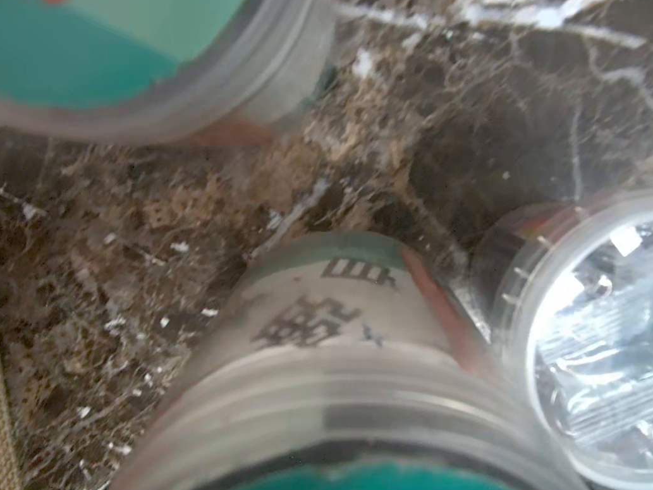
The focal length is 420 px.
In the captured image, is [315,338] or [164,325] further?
[164,325]

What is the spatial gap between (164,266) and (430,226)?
0.103 m

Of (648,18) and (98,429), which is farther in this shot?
(98,429)

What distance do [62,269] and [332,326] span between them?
0.469 ft

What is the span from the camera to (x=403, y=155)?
0.504 feet

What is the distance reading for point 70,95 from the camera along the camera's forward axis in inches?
2.79

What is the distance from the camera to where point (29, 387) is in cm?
18.0

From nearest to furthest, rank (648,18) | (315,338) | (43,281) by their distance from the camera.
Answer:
(315,338) → (648,18) → (43,281)

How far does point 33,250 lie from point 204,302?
0.225ft

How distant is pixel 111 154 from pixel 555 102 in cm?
16.3

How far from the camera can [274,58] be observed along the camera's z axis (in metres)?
0.080

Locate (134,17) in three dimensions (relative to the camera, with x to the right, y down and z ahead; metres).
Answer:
(-0.030, -0.033, 0.068)

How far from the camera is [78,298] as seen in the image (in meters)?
0.172

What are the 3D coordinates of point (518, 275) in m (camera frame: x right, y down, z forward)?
(0.047, 0.007, 0.102)

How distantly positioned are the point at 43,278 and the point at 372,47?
0.150m

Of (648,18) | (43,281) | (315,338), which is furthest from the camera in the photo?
(43,281)

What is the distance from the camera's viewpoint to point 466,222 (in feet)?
0.514

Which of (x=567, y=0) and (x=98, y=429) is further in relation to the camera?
(x=98, y=429)

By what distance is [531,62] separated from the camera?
5.72 inches

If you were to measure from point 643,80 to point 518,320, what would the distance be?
0.107 meters

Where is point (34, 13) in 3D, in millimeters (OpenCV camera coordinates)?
(-46, -34, 69)

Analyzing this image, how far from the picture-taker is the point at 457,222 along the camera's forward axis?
0.157 metres

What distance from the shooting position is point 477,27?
14.5 cm
